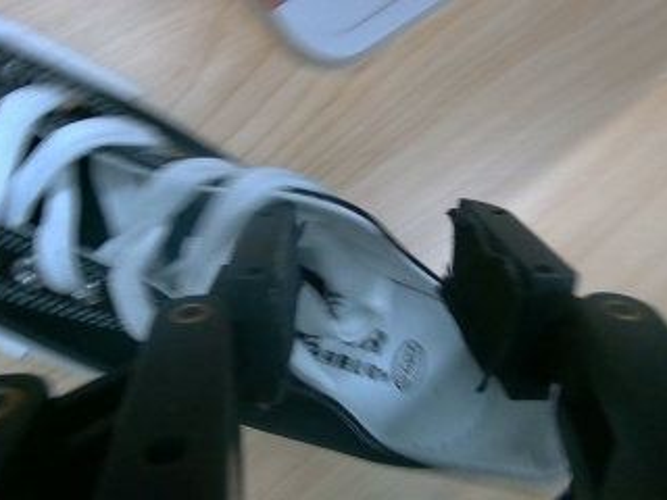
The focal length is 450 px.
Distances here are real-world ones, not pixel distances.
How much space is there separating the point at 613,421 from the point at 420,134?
0.508ft

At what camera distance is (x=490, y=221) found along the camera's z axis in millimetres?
101

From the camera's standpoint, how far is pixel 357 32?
0.180 metres

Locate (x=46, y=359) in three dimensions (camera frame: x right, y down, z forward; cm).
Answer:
(-10.4, 4.0, 16.6)

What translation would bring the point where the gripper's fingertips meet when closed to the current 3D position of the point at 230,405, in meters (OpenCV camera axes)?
(-0.021, 0.025, -0.049)

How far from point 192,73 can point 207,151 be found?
0.031 m

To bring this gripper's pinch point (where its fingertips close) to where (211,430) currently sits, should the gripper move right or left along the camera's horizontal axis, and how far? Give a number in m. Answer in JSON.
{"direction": "left", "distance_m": 0.022}

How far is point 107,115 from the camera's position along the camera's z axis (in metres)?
0.164

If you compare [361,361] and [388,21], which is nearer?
[361,361]

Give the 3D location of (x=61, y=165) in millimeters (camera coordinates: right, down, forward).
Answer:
(-92, -29, 154)

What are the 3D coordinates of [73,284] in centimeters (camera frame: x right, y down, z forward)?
(-9.2, 1.2, 16.2)

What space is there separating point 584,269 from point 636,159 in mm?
62

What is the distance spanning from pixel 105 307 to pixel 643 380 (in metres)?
0.162

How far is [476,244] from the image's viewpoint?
0.323ft

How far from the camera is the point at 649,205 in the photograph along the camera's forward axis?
21.9 centimetres

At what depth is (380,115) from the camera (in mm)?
191

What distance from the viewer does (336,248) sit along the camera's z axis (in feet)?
0.474

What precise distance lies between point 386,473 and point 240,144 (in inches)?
5.90

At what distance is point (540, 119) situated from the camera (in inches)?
8.15

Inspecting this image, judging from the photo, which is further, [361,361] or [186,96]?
[186,96]

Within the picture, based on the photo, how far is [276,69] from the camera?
183mm

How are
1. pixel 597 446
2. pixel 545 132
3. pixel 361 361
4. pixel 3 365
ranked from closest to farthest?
pixel 597 446, pixel 361 361, pixel 3 365, pixel 545 132

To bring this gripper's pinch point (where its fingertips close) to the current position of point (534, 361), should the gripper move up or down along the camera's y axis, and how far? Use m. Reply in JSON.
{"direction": "down", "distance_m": 0.026}

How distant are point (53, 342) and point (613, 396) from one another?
17.4 cm

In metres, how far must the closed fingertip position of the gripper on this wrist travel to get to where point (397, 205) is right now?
0.088

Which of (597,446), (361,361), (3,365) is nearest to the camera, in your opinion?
(597,446)
